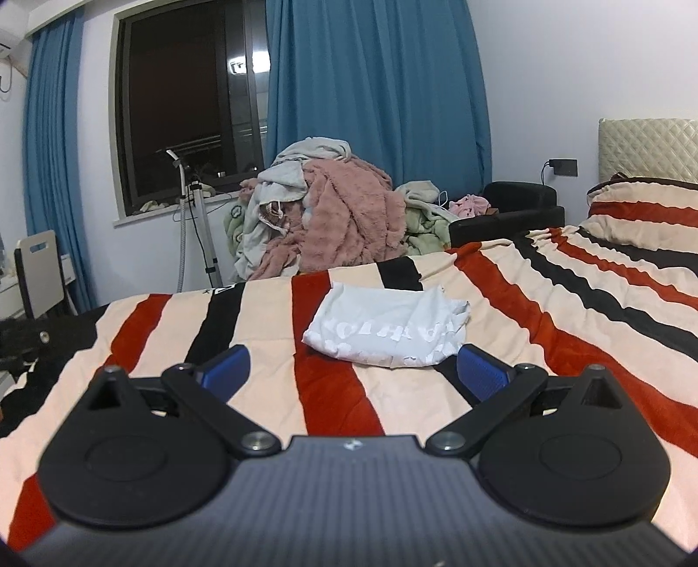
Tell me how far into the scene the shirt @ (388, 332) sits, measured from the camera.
51.8 cm
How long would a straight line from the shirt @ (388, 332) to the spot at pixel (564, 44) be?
167.6 cm
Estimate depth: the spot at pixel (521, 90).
149.0 cm
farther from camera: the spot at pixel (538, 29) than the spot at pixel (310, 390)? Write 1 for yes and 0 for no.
1
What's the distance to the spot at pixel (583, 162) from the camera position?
122.4 cm
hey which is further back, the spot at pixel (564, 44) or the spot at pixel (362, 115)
the spot at pixel (362, 115)
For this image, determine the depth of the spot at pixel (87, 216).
149.6 cm
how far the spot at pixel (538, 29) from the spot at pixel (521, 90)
41.5 cm
